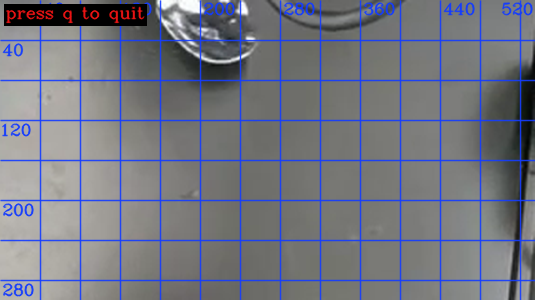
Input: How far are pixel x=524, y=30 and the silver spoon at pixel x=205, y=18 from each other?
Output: Straight-line distance, pixel x=524, y=30 to the silver spoon at pixel x=205, y=18: 168 mm.
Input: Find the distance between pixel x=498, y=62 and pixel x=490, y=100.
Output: The vector from pixel x=498, y=62 to pixel x=490, y=100 has a length of 21 mm.
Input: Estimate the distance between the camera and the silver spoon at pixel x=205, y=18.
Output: The silver spoon at pixel x=205, y=18 lies at roughly 297 mm from the camera.
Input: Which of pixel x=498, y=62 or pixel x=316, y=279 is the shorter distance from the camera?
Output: Comparing how far pixel x=498, y=62 and pixel x=316, y=279 are from the camera, the nearer is pixel x=316, y=279.
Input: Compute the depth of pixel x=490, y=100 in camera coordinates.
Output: The distance from the camera to pixel x=490, y=100 is 328 mm.
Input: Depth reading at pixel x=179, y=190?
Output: The photo places pixel x=179, y=190 at a depth of 281 mm.
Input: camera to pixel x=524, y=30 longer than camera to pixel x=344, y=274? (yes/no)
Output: Yes
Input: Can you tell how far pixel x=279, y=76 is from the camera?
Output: Pixel x=279, y=76 lies at roughly 307 mm from the camera.
